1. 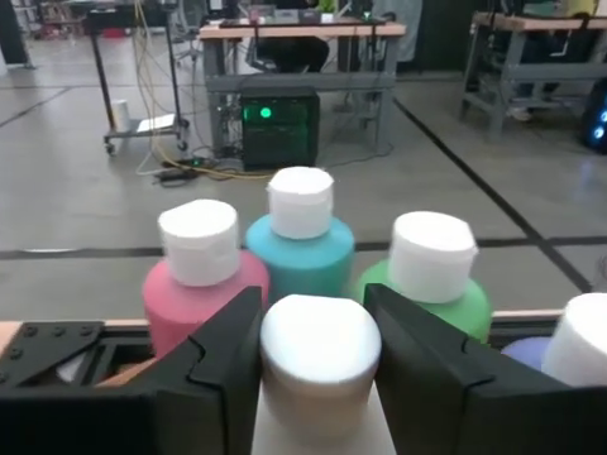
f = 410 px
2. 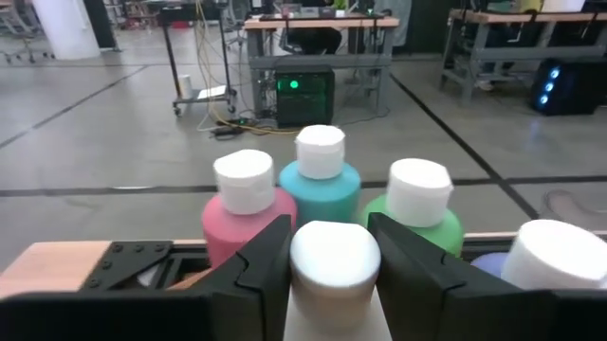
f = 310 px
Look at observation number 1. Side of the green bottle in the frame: right.
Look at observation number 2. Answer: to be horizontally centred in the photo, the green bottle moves left.
